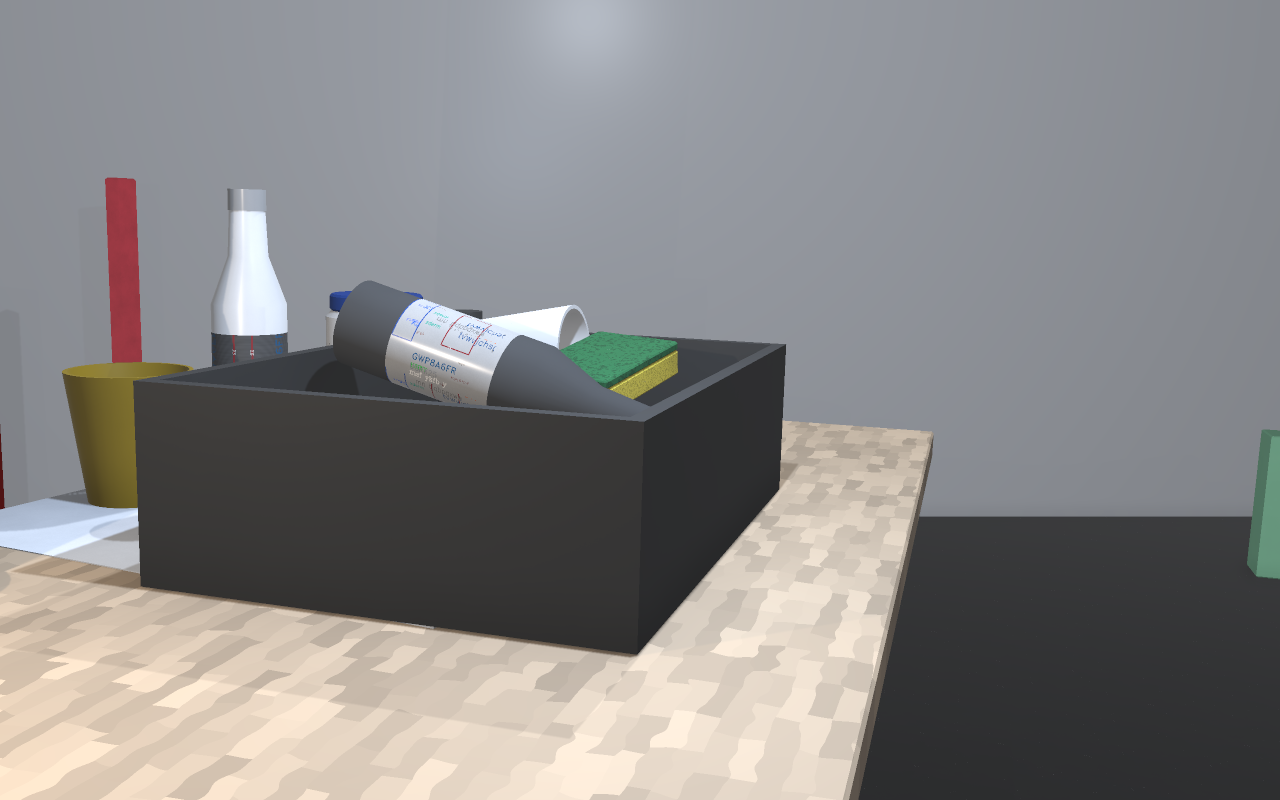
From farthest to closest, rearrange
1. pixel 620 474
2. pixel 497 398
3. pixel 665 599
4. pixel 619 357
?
pixel 619 357 > pixel 497 398 > pixel 665 599 > pixel 620 474

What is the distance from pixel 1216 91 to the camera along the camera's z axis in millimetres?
4082

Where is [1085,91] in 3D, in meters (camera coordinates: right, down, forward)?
(1.494, -1.035, 4.032)

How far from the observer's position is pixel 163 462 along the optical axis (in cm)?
67.8

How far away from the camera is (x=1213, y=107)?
4090 millimetres

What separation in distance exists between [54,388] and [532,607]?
3.67m

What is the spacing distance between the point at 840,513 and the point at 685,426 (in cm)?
28.5

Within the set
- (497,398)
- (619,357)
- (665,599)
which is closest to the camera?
(665,599)

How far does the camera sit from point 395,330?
30.78 inches

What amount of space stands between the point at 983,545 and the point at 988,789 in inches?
68.45

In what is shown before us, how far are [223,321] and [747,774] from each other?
0.65 metres

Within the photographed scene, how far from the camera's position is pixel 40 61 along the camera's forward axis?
365.7cm

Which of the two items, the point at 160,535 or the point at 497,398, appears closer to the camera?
the point at 160,535

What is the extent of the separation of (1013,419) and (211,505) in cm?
383.6

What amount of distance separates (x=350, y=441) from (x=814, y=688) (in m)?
0.27

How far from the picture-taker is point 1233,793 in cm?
220.7

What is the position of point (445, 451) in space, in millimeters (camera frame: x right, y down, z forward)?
(-101, 27, 625)

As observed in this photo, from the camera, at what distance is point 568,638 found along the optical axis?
0.62 m

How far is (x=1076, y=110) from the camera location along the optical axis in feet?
13.25

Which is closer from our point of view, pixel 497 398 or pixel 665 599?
pixel 665 599

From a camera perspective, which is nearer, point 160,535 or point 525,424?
point 525,424

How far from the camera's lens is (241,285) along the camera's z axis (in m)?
0.96

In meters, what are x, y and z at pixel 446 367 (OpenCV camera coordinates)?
(-0.124, -0.021, 0.773)
